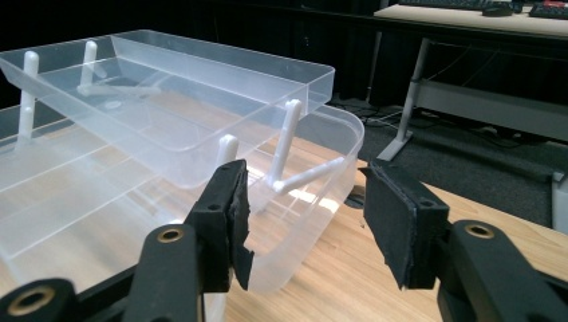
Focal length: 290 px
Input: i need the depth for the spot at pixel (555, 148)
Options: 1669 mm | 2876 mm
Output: 1669 mm
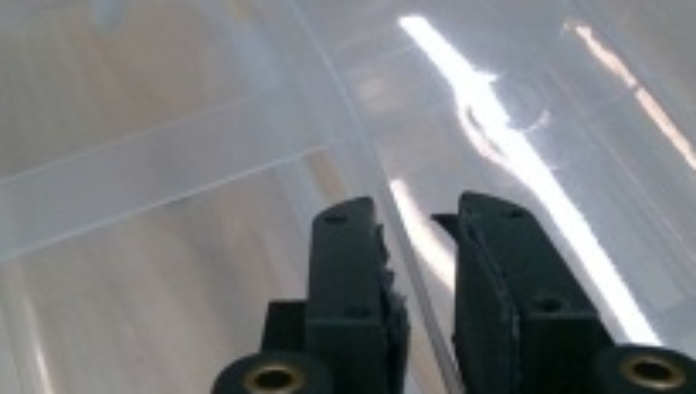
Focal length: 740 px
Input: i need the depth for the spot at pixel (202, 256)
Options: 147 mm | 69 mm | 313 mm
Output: 313 mm
